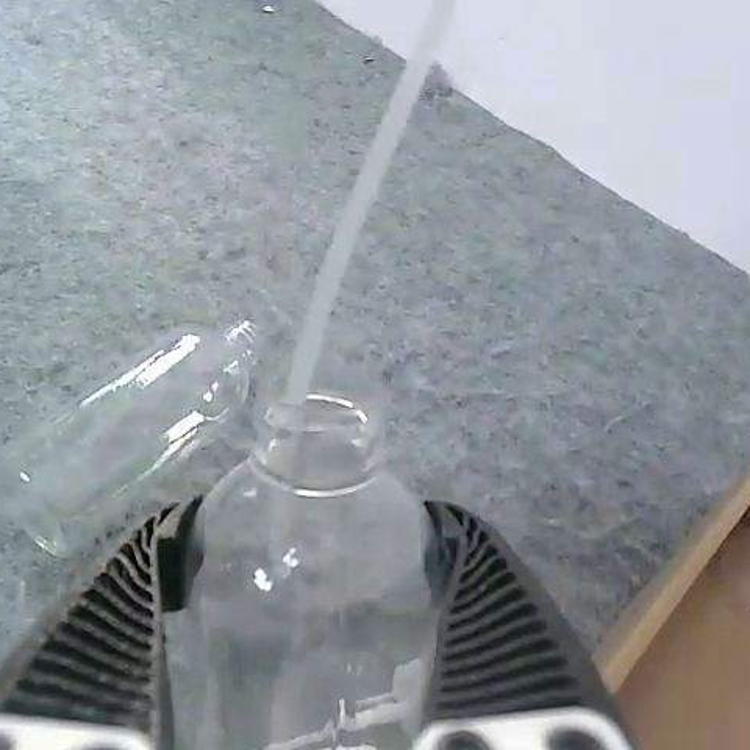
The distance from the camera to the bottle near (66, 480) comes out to 25.6 cm.
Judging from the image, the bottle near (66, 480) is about 11.5 cm long.
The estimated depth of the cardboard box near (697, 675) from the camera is 24.9 cm.
